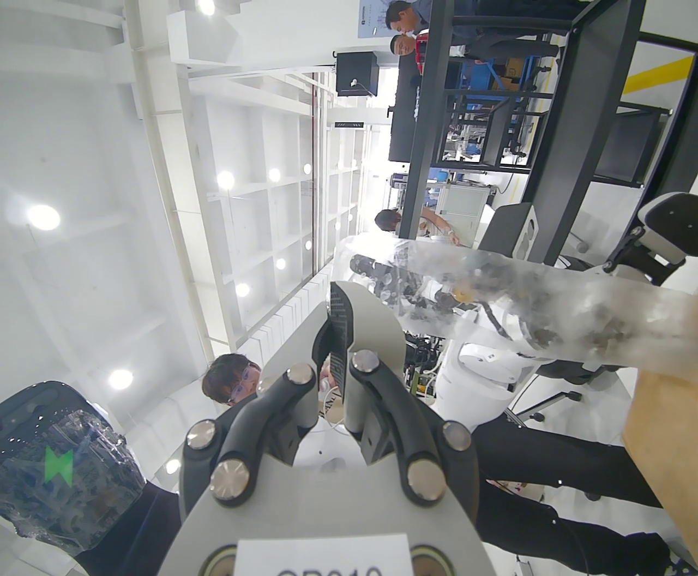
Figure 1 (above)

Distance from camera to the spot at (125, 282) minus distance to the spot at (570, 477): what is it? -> About 238.4 cm.
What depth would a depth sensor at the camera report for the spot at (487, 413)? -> Looks like 38.9 cm.
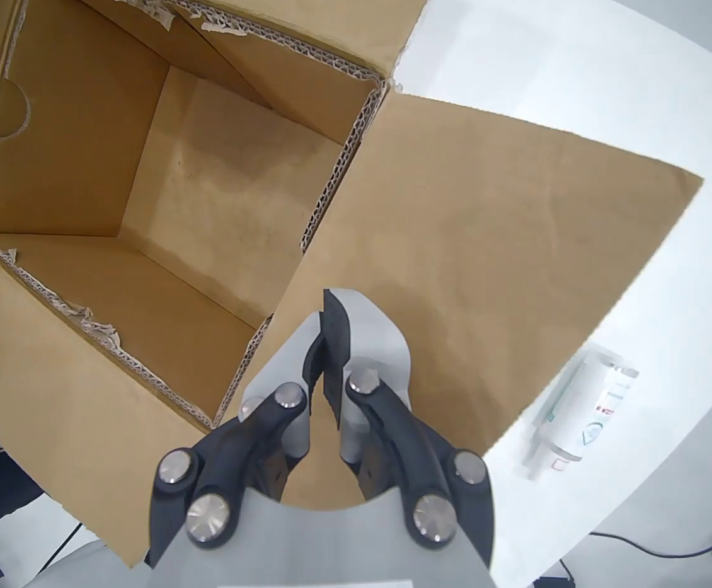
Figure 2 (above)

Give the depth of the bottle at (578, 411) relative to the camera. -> About 27.0 cm from the camera.
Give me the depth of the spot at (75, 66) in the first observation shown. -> 219.9 cm or so.
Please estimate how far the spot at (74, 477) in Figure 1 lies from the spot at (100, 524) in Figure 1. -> The distance is about 6.7 cm.
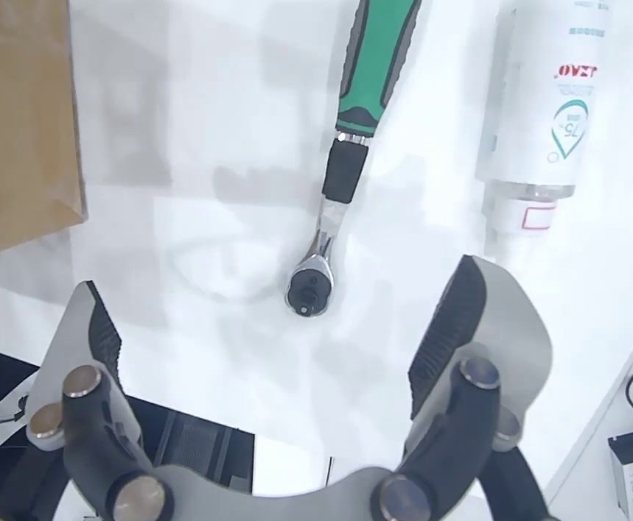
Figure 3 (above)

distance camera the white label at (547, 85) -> Close to 15.8 cm.
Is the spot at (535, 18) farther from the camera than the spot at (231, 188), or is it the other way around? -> I think the spot at (231, 188).
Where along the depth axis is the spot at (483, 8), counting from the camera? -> 17.7 cm or so.
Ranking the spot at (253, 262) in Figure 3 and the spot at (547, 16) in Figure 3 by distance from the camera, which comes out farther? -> The spot at (253, 262) in Figure 3.
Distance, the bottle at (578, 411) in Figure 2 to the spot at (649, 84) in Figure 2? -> Around 28.6 cm.
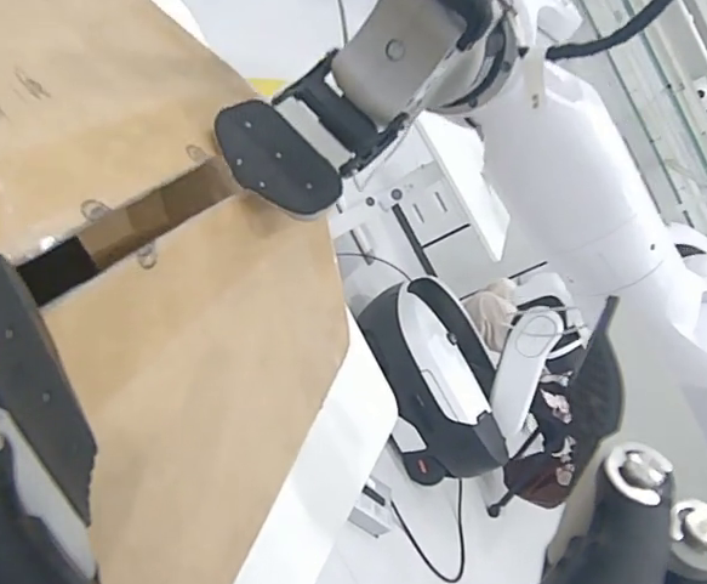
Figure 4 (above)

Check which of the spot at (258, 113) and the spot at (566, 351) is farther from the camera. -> The spot at (566, 351) is further.
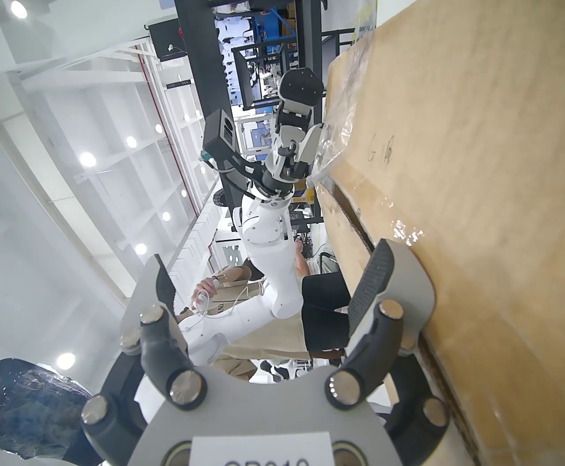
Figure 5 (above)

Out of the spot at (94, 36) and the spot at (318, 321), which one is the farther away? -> That would be the spot at (94, 36).
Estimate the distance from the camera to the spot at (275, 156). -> I'd estimate 30.8 cm.
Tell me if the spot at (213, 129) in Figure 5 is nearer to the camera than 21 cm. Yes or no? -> No.
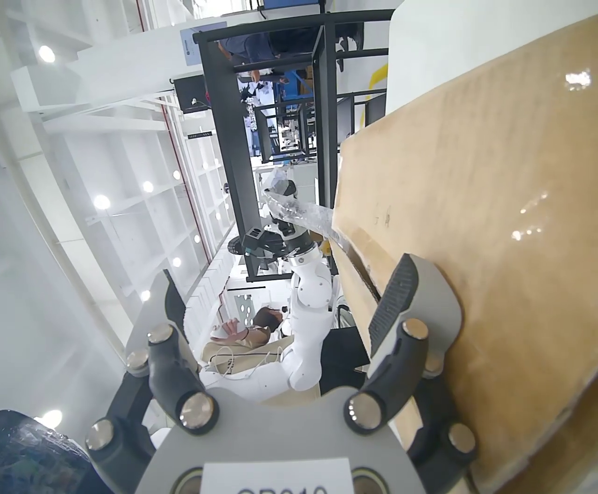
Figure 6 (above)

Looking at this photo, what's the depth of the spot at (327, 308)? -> Around 51.1 cm.
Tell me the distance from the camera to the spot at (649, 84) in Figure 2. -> 23.8 cm, roughly.
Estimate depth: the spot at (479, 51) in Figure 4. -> Looks like 26.2 cm.
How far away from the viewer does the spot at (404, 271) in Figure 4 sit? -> About 293.3 cm.
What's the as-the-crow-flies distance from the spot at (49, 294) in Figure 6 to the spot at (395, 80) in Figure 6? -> Looks like 418.5 cm.
